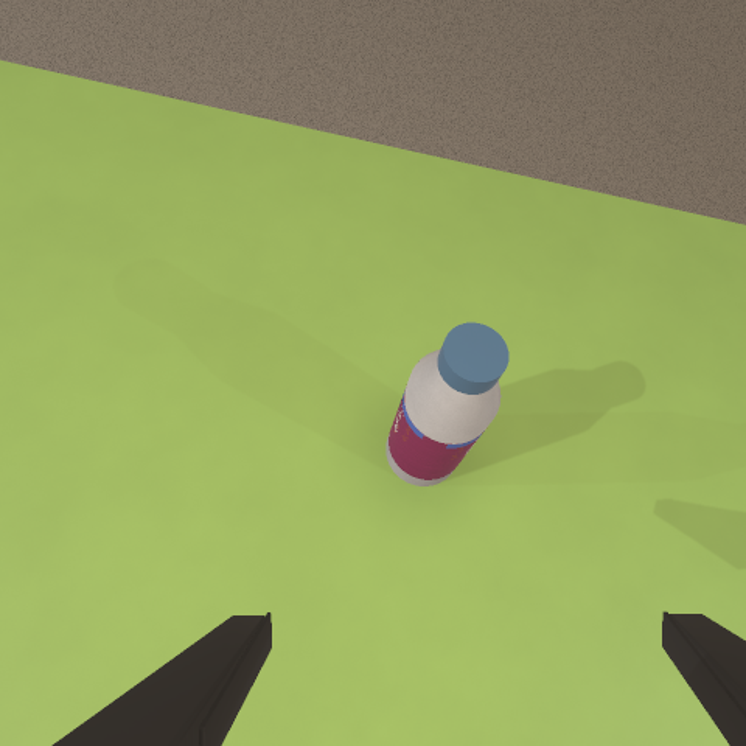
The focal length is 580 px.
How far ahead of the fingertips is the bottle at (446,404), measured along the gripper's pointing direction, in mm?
approx. 146 mm

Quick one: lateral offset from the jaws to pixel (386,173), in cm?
5.0 cm to the left

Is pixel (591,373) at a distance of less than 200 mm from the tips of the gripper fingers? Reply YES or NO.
NO

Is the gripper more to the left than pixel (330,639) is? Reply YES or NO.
NO

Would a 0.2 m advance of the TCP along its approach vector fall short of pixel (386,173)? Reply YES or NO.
YES

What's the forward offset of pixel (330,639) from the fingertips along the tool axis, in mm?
approx. 181 mm

